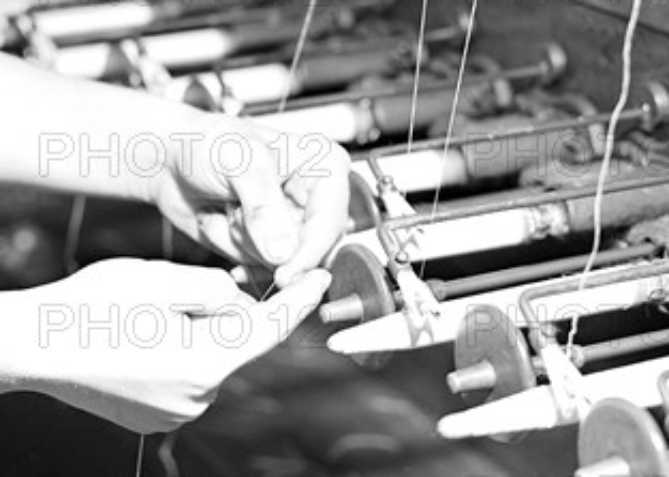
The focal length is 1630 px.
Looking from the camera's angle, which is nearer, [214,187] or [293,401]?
[214,187]

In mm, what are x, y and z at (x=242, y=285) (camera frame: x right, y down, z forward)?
(-61, 31, 1077)

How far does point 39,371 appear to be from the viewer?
84 centimetres

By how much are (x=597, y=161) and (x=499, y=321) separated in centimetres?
33

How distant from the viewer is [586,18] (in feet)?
4.19

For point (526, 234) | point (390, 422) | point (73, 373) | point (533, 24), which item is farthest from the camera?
point (390, 422)

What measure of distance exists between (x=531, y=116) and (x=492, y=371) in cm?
42

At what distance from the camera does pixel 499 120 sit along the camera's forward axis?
126 centimetres

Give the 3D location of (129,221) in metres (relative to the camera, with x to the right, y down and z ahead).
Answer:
(-0.24, -0.02, 1.93)

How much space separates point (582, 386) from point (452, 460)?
785mm

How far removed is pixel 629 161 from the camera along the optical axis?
118 cm

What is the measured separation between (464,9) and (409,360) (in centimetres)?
35

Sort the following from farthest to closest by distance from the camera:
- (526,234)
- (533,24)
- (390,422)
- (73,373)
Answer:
(390,422), (533,24), (526,234), (73,373)

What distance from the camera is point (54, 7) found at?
1.57 meters

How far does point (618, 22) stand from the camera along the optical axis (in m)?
1.24

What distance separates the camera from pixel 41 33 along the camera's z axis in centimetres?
143

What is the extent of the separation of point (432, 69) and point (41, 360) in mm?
633

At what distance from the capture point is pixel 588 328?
1.13 meters

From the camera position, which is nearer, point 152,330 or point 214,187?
point 152,330

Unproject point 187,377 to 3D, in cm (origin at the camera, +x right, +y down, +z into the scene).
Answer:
(-8, 7, 83)

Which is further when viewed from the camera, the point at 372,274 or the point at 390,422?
the point at 390,422

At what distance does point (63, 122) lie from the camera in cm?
114

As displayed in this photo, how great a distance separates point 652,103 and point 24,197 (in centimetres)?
130
